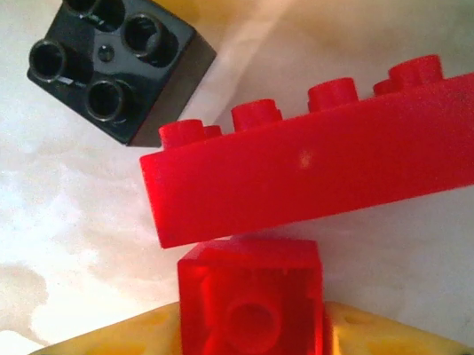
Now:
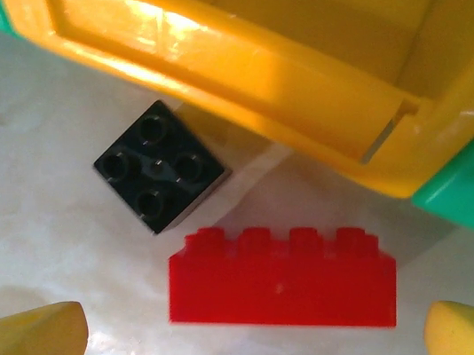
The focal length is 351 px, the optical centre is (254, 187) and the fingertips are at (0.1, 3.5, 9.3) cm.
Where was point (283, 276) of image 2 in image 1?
[306, 143]
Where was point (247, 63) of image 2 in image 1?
out of view
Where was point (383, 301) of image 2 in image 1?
[470, 141]
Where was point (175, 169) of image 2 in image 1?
[128, 45]
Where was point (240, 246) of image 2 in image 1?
[237, 124]
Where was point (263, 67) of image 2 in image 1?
out of view
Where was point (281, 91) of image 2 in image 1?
out of view
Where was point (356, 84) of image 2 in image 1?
out of view
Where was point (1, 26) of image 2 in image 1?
out of view
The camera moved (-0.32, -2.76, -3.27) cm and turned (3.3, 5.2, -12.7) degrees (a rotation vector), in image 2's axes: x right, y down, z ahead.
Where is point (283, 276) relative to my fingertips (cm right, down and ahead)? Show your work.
Same point in image 1: (306, 143)
Lens distortion: small
Corrected for the turn = (306, 143) rotated by (-3.3, -5.2, 12.7) degrees = (280, 172)
Parallax in y = 172 - 276 = -104 px
Pixels from centre = 172 - 187 = -15 px
Depth = (focal length * move down - pixels from centre * move ahead) / parallax = (351 * (-2.76) - (-15) * (-3.27)) / (-104) = (-968.76 - 49.05) / (-104) = -1017.81 / (-104) = 9.8 cm
Right of the camera = (x - centre x) * depth / focal length = (283 - 254) * 9.8 / 351 = 0.8 cm
Down from the camera = (y - centre y) * depth / focal length = (276 - 187) * 9.8 / 351 = 2.5 cm
Offset = (right, down, depth) - fingertips = (0.8, 2.5, 9.8) - (0.1, 3.5, 9.3) = (0.7, -1.0, 0.5) cm
Would closing now pinch that exact spot? maybe
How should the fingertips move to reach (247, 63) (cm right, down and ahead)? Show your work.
Same point in image 1: out of view, so can't triangulate
Depth by eye ~ 8.3 cm
Right of the camera = (x - centre x) * depth / focal length = (247 - 254) * 8.3 / 351 = -0.2 cm
Down from the camera = (y - centre y) * depth / focal length = (63 - 187) * 8.3 / 351 = -2.9 cm
Offset = (right, down, depth) - fingertips = (-0.2, -2.9, 8.3) - (0.1, 3.5, 9.3) = (-0.3, -6.4, -1.0) cm
Would closing now pinch that exact spot? no
